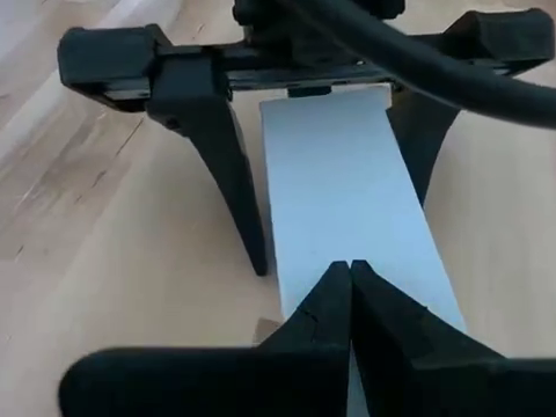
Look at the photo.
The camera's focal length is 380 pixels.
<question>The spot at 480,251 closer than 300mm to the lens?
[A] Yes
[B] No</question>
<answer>A</answer>
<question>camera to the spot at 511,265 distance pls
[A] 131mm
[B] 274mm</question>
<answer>A</answer>
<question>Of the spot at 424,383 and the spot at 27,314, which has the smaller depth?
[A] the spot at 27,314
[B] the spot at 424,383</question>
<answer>B</answer>
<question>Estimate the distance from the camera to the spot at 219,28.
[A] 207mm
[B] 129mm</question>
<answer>A</answer>
